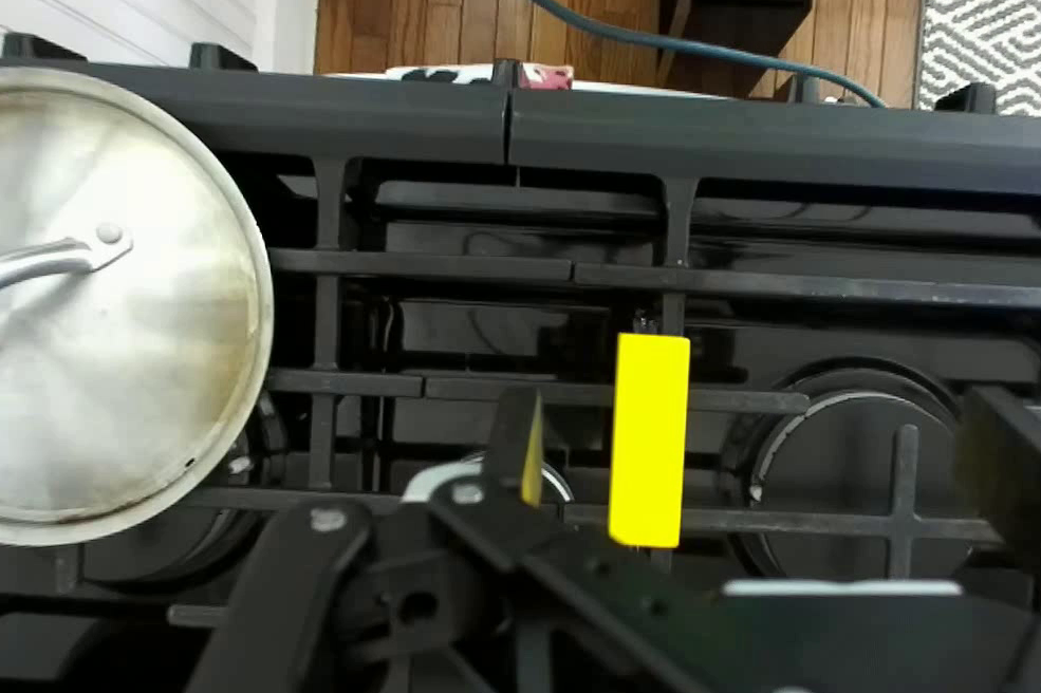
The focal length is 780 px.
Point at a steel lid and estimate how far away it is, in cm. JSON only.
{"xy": [104, 361], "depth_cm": 31.2}
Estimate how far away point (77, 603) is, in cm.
34.8
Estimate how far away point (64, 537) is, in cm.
31.5
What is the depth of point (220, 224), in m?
0.317
